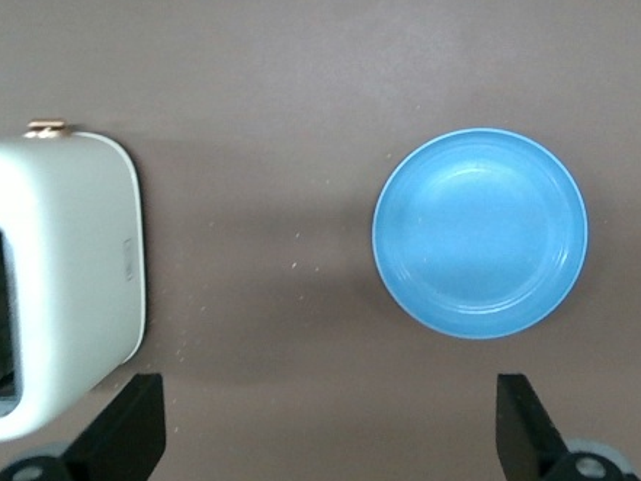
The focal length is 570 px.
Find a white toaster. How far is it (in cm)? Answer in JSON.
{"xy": [29, 268], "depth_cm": 39.7}
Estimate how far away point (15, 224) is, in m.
0.394
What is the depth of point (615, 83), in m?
0.528
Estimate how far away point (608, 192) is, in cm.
53.8
